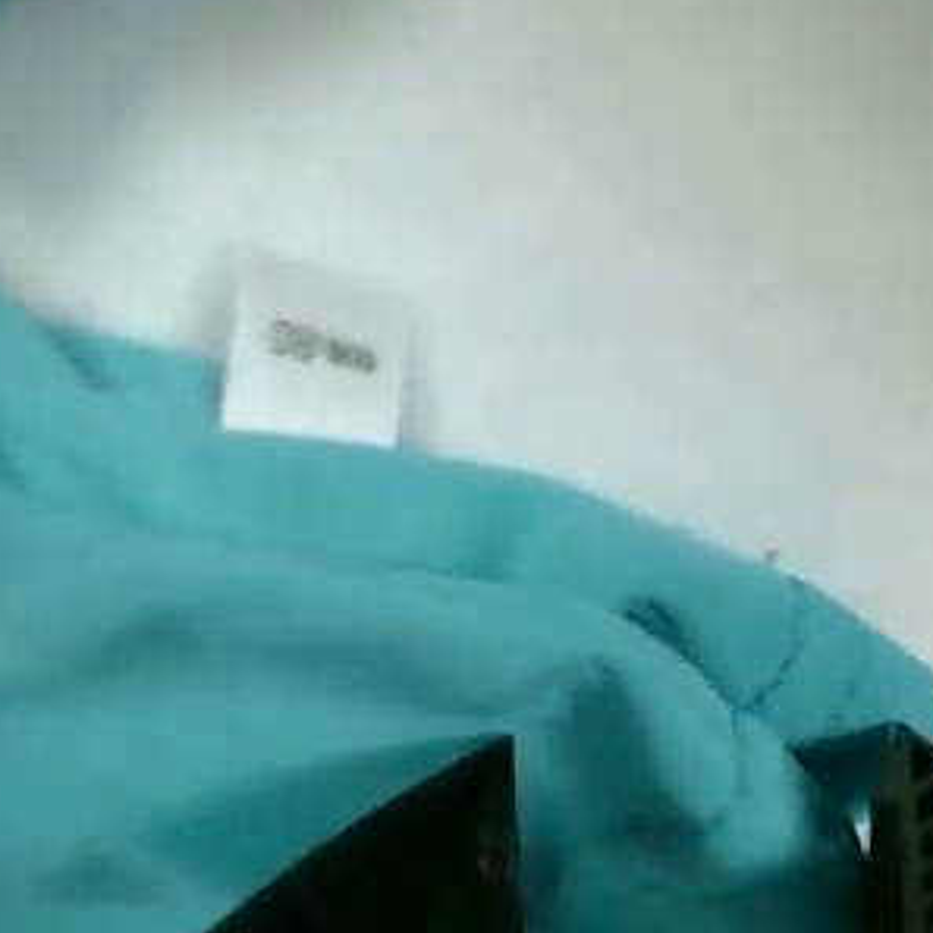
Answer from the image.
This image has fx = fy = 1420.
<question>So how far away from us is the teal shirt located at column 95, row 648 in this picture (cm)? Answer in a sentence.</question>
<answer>From where the picture was taken, the teal shirt located at column 95, row 648 is about 12.9 cm away.</answer>
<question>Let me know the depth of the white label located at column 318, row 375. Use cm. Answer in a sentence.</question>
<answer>The range from the camera to the white label located at column 318, row 375 is 13.0 cm.</answer>
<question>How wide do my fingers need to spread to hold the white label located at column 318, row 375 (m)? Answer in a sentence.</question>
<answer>In reality, the white label located at column 318, row 375 is 0.016 m wide.</answer>
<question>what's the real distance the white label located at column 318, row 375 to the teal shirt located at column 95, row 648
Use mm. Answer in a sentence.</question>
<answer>Going straight from the white label located at column 318, row 375 to the teal shirt located at column 95, row 648 covers 32 mm.</answer>
